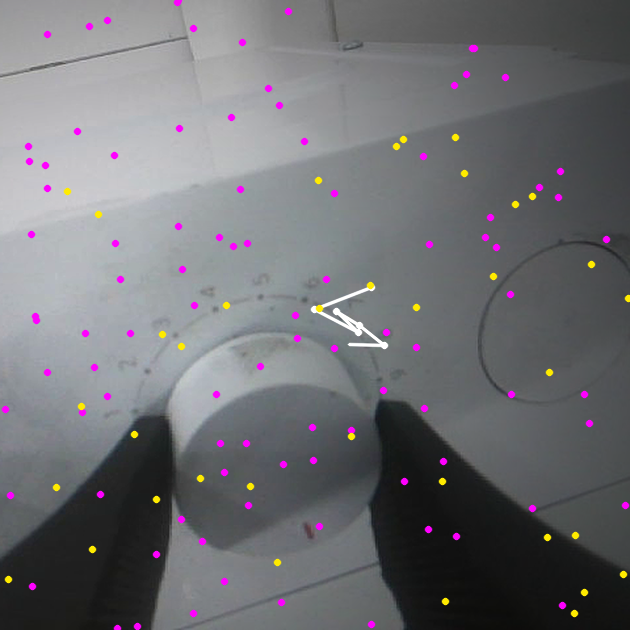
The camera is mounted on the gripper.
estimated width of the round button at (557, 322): 4cm.
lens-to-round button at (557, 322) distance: 13cm.
